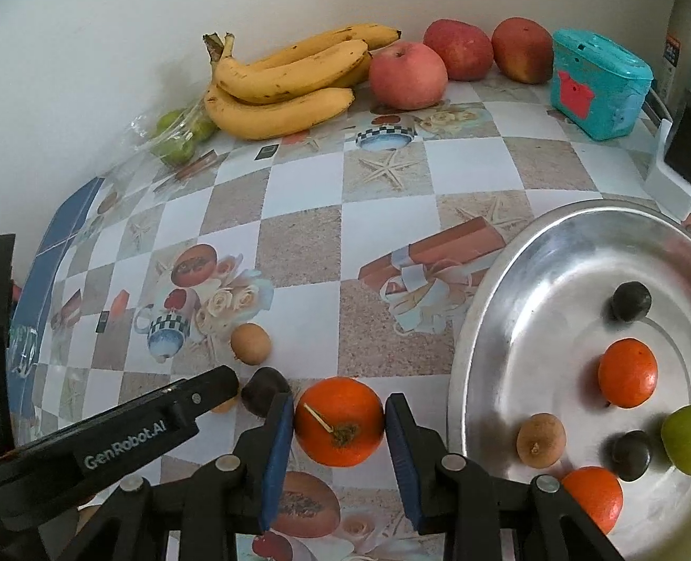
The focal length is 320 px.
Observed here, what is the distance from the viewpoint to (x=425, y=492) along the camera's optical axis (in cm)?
6.4

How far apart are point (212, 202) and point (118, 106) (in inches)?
13.20

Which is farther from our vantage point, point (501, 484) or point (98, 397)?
point (98, 397)

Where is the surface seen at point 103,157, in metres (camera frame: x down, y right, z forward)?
(-0.250, -0.447, 0.450)

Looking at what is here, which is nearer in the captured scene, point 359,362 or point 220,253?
point 359,362

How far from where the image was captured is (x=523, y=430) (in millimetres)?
121

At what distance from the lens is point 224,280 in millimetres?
233

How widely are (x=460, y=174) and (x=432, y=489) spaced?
0.209 metres

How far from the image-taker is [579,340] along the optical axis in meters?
0.145

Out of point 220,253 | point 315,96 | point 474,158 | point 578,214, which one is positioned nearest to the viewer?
point 578,214

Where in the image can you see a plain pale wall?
[74, 38]

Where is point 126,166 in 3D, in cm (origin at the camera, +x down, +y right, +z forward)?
(-16.0, -28.1, 33.3)

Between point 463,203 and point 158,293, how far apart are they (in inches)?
10.06

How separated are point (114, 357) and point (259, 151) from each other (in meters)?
0.244

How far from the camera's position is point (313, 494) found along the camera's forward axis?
147 mm

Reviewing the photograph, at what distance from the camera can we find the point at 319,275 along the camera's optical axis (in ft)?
0.689

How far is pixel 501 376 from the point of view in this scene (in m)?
0.145

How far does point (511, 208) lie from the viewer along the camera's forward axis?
19.4cm
